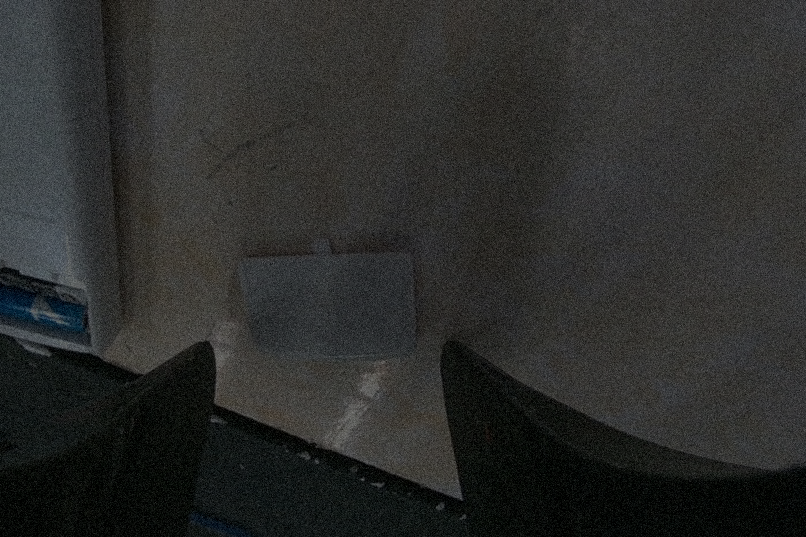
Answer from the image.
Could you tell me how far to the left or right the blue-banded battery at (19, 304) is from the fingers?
9 cm to the left
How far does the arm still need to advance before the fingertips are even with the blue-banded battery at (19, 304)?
1 cm
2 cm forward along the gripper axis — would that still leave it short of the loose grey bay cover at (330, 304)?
nope
